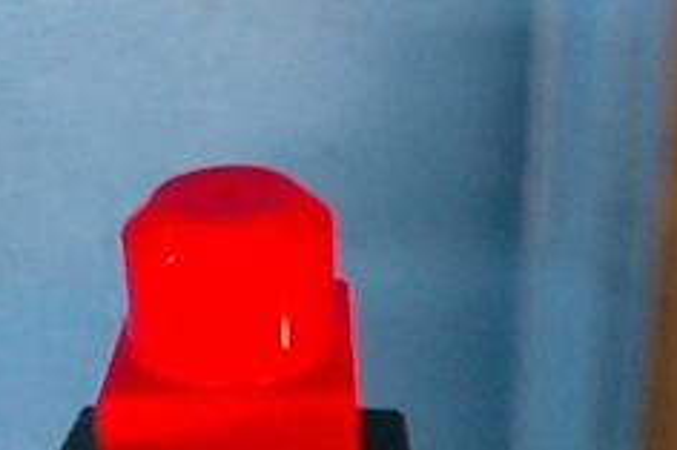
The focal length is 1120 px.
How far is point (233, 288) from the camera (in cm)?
12.8
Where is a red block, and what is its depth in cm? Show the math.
Location: (225, 411)
Endpoints: (96, 409), (357, 409)
Apparent size = 357 - 96 = 261 px
Real size ≈ 3.1 cm
Distance = focal length · real size / apparent size = 1120 · 3.1 / 261 = 13.3 cm
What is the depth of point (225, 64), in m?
0.294
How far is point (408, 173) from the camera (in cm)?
30.1
